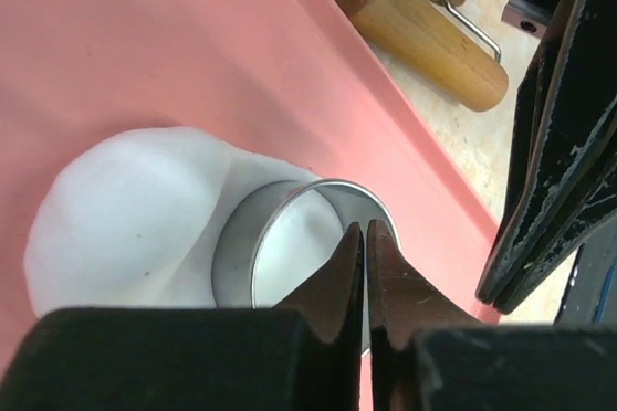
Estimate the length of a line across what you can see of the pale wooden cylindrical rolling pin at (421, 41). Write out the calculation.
True size ~ 2.8 cm
Edges: (406, 63), (442, 13)
Size in the image = sqrt((442 - 406)**2 + (63 - 13)**2) = 62 px
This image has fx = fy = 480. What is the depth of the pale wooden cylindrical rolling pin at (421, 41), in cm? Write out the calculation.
Distance = focal length * true size / size in the image = 480 * 2.8 / 62 = 21.7 cm
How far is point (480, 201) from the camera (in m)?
0.28
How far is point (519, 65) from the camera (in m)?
0.33
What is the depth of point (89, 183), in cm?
12.6
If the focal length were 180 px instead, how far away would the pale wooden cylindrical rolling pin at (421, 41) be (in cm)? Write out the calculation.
Distance = focal length * true size / size in the image = 180 * 2.8 / 62 = 8.1 cm
